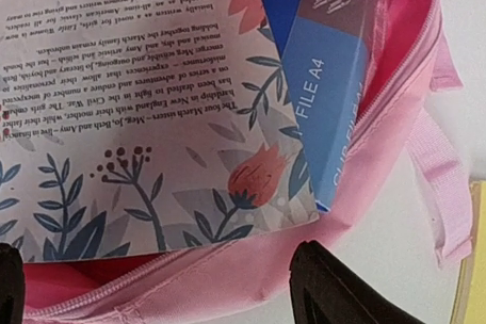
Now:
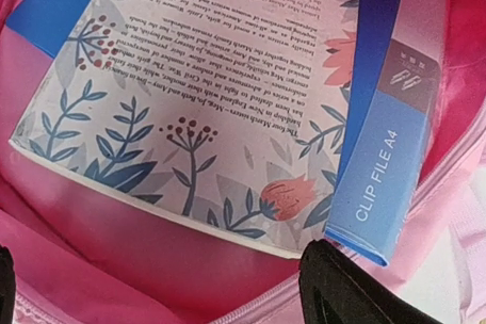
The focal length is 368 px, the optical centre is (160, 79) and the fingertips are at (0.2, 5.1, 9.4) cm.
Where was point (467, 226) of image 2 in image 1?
[431, 157]
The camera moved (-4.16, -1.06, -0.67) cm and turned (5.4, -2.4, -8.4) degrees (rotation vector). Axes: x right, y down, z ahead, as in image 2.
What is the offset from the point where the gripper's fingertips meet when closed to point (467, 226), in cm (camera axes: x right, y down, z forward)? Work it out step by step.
In image 1: (431, 157)
Lens distortion: too large to triangulate
Estimated depth ~ 18.4 cm
Right of the camera ~ 21.9 cm
Down from the camera ~ 10.5 cm
Offset = (right, down, depth) - fingertips = (21.9, 10.5, 18.4) - (0.2, 5.1, 9.4) = (21.7, 5.4, 9.0) cm
If I closed now, would that point be between the fingertips? no
